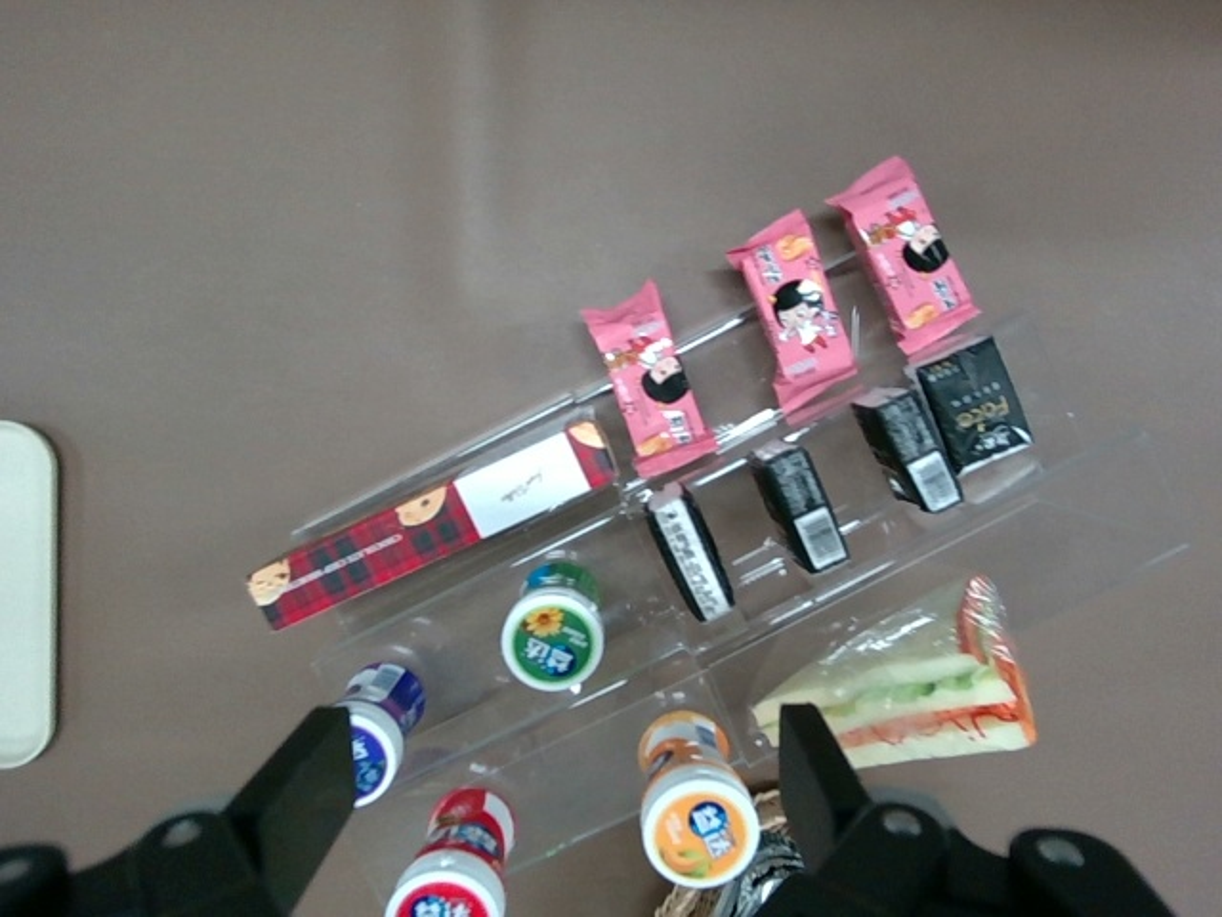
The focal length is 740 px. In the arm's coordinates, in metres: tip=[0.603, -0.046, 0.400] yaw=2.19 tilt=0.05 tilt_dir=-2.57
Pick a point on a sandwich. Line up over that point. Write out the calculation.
Sandwich: pixel (896, 681)
Going straight down, the gripper lands at: (607, 493)
Gap right in the picture ≈ 0.140 m
Gap up in the picture ≈ -0.069 m
Picture right, in the arm's axes = (cos(yaw), sin(yaw)) = (cos(2.19), sin(2.19)) = (-0.580, 0.814)
Picture up, in the arm's axes = (-sin(yaw), cos(yaw)) = (-0.814, -0.580)
Move = gap right · picture right + gap up · picture up = 0.140 · (-0.580, 0.814) + (-0.069) · (-0.814, -0.580) = (-0.025, 0.154) m
New position = tip + move = (0.603, -0.046) + (-0.025, 0.154) = (0.578, 0.108) m
Length of the move = √((-0.025)² + 0.154²) = 0.156 m
Lined up before the move (within 0.02 m)? 0.156 ≥ 0.02, so no
